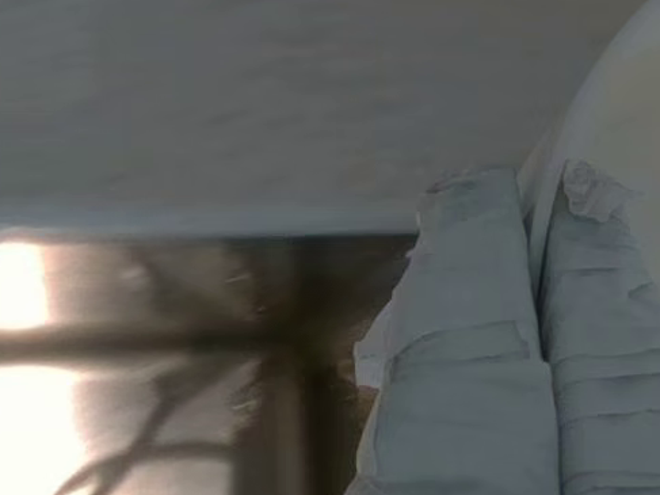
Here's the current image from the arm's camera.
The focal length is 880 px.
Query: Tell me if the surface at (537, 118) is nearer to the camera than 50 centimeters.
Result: Yes
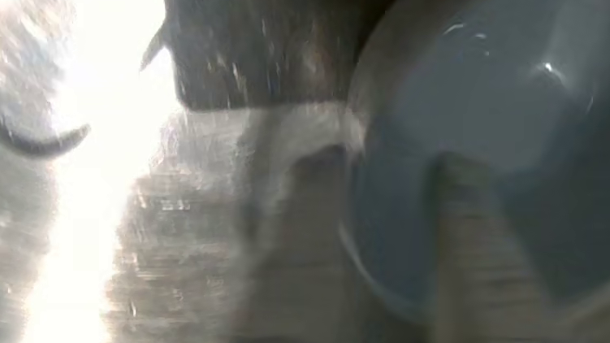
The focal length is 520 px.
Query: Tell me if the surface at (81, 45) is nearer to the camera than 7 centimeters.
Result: No
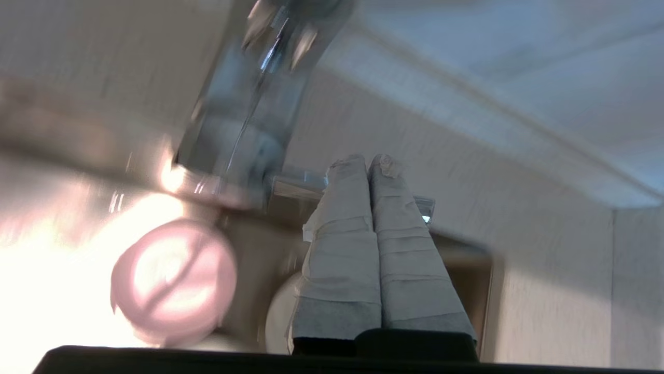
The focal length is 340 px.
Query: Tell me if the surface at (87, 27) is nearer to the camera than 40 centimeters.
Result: Yes
